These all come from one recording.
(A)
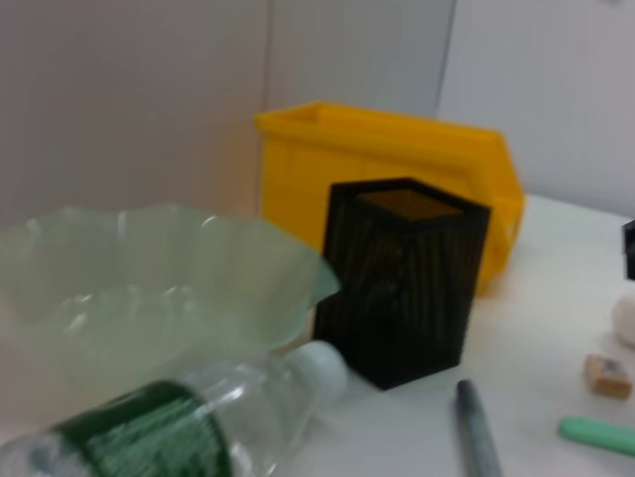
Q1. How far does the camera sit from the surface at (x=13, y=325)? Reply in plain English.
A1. The distance from the camera to the surface at (x=13, y=325) is 396 mm.

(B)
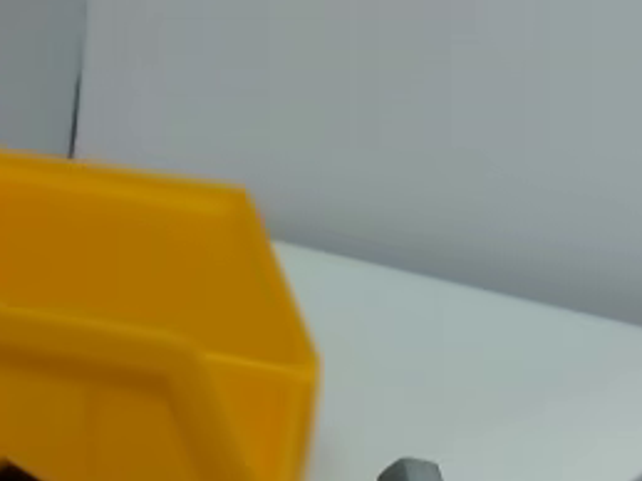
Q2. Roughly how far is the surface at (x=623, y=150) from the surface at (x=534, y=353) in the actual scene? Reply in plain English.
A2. A straight line from the surface at (x=623, y=150) to the surface at (x=534, y=353) would be 132 mm long.

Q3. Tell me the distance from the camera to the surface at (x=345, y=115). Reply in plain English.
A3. Along the camera's viewing axis, the surface at (x=345, y=115) is 818 mm out.

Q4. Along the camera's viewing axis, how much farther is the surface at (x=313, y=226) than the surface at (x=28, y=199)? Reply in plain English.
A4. Depth-wise, the surface at (x=313, y=226) exceeds the surface at (x=28, y=199) by 334 mm.

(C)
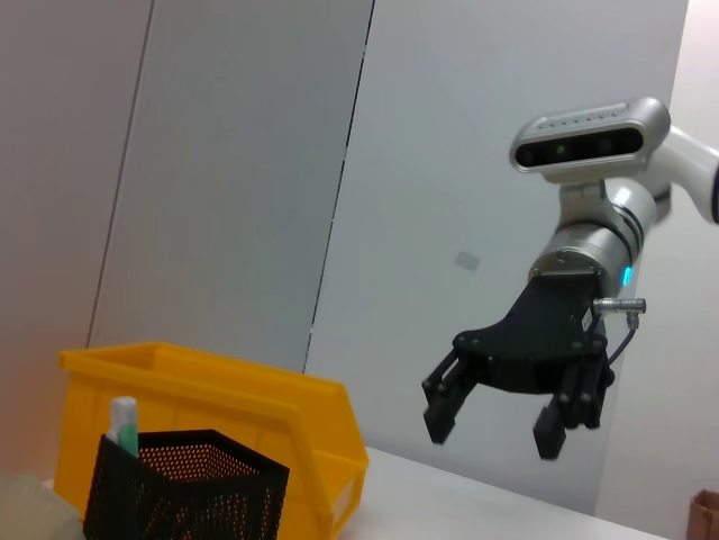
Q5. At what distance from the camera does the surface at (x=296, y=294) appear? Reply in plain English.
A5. The distance between the lens and the surface at (x=296, y=294) is 883 mm.

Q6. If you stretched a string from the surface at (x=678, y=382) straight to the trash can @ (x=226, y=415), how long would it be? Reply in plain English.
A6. Taking depth into account, the surface at (x=678, y=382) and the trash can @ (x=226, y=415) are 2178 mm apart.

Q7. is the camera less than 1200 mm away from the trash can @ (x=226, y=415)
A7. Yes

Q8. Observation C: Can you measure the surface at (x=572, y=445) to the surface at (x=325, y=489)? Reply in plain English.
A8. Measured in 3D, the distance from the surface at (x=572, y=445) to the surface at (x=325, y=489) is 452 mm.

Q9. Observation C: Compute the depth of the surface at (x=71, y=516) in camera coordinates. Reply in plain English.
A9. Relative to the camera, the surface at (x=71, y=516) sits at a depth of 377 mm.

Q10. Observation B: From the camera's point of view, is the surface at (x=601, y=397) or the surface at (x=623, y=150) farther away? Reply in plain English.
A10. Between the surface at (x=601, y=397) and the surface at (x=623, y=150), the one that lies farther from the camera is the surface at (x=623, y=150).

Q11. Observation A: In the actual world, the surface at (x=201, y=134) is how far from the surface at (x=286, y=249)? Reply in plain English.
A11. The vector from the surface at (x=201, y=134) to the surface at (x=286, y=249) has a length of 167 mm.

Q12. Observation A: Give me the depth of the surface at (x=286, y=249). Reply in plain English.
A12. The distance between the lens and the surface at (x=286, y=249) is 458 mm.

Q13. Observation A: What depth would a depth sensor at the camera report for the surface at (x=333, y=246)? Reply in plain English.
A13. The surface at (x=333, y=246) sits 407 mm from the camera.

